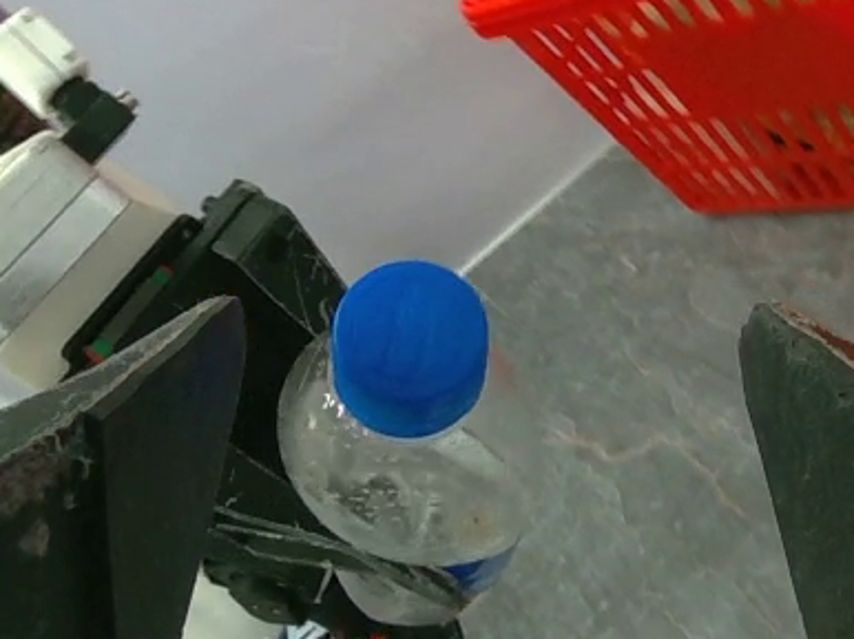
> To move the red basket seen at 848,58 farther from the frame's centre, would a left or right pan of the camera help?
Left.
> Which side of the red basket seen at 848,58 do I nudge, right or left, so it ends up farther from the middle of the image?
Left.
